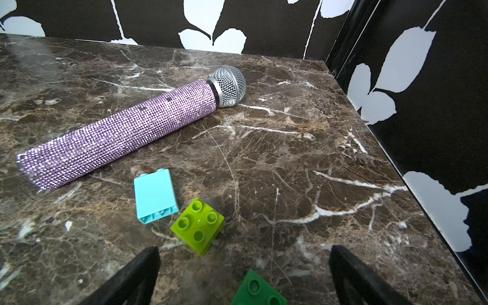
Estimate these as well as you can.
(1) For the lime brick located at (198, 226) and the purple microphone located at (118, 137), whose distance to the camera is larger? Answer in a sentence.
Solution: It's the purple microphone.
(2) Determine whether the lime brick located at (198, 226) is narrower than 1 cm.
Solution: No.
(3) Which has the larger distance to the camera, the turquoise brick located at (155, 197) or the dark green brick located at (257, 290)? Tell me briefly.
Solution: The turquoise brick.
